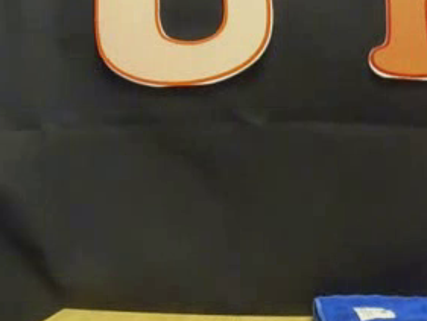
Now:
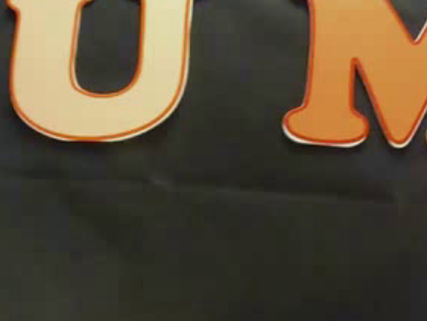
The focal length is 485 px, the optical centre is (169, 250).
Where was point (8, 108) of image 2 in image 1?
[96, 61]
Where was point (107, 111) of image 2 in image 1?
[198, 57]
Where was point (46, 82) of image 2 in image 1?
[133, 34]
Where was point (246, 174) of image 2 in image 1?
[338, 109]
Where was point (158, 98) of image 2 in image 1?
[247, 41]
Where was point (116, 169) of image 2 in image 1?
[209, 112]
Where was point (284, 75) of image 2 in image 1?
[364, 16]
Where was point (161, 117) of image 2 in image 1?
[252, 59]
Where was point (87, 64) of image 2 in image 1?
[172, 15]
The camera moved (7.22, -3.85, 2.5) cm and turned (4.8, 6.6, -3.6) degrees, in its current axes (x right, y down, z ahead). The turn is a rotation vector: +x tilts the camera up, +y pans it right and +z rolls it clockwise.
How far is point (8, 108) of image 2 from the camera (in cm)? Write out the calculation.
In image 1: (96, 61)
Lens distortion: too large to triangulate
Estimated depth ≈ 67.2 cm
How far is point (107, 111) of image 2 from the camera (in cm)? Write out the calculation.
In image 1: (198, 57)
Lens distortion: too large to triangulate
Estimated depth ≈ 67.1 cm
